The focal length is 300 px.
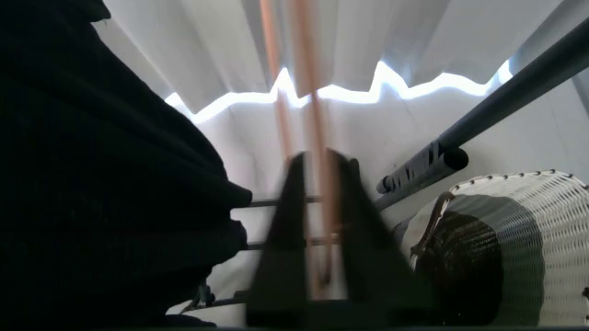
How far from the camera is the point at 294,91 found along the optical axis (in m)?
1.094

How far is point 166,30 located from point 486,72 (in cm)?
106.3

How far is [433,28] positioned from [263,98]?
605 mm

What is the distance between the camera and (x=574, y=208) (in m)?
0.608

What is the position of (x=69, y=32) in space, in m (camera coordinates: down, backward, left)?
(-0.126, -0.279, 0.214)

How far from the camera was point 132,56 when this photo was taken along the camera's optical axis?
837 millimetres

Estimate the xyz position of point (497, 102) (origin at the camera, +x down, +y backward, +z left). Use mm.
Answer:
(-46, -218, -152)

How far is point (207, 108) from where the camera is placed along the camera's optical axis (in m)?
1.109

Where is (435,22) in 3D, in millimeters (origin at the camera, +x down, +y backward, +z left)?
(-387, -798, -387)

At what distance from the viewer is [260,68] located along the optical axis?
98.9cm

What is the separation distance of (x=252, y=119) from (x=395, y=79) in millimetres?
546

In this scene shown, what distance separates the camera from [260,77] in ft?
3.413

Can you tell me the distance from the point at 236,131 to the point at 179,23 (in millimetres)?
425

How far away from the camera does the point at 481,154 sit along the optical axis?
1.078m

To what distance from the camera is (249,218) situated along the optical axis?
1.046 metres

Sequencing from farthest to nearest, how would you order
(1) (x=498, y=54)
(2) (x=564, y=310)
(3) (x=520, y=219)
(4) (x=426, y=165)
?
(1) (x=498, y=54) → (3) (x=520, y=219) → (2) (x=564, y=310) → (4) (x=426, y=165)

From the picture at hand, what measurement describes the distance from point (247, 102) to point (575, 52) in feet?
3.423

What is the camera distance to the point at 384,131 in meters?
1.088

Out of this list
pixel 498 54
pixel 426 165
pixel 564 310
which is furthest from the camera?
pixel 498 54

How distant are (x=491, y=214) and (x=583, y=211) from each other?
0.738 feet

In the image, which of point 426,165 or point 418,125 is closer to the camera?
point 426,165

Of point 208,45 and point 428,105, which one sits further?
point 428,105
